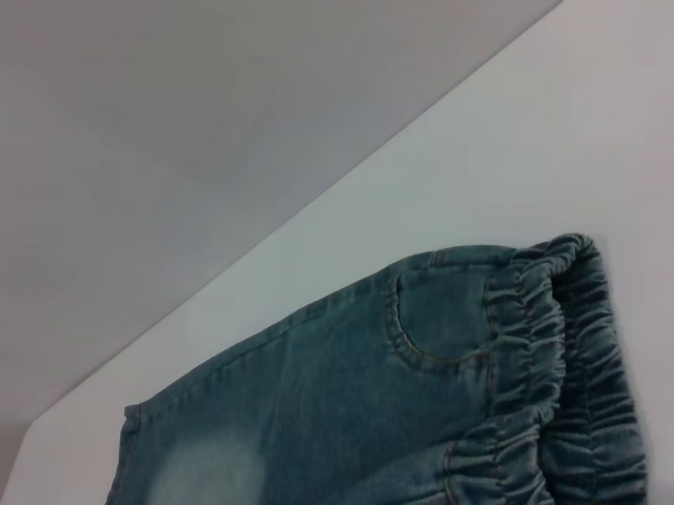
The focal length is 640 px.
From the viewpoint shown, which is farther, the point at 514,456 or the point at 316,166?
the point at 316,166

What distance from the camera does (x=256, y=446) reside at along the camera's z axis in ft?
1.41

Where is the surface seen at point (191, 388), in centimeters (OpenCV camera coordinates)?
(-12.9, 11.2, 53.8)

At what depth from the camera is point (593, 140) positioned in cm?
32.6

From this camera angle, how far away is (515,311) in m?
0.29

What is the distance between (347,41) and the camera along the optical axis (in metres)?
0.41

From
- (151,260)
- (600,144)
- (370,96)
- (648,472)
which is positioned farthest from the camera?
(151,260)

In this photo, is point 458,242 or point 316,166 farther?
point 316,166

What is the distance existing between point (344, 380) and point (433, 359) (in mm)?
67

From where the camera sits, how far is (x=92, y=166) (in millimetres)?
490

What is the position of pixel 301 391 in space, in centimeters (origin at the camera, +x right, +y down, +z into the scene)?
(-2.7, 8.7, 40.4)

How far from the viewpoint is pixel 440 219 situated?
39.2 cm

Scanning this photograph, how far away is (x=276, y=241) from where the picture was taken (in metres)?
0.56

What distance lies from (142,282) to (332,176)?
0.766 feet

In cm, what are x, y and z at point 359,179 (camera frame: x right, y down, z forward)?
(1.1, -5.9, 49.2)

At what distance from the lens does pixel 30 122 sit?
0.45 metres

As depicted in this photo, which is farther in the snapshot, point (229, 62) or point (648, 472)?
point (229, 62)

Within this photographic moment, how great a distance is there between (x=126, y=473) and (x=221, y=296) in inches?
6.91

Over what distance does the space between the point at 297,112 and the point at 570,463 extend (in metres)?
0.30

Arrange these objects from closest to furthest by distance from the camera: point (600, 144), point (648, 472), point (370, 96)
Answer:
point (648, 472) → point (600, 144) → point (370, 96)

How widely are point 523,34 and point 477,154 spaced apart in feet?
0.29

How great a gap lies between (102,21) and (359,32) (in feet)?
0.52

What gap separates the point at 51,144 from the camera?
18.50 inches
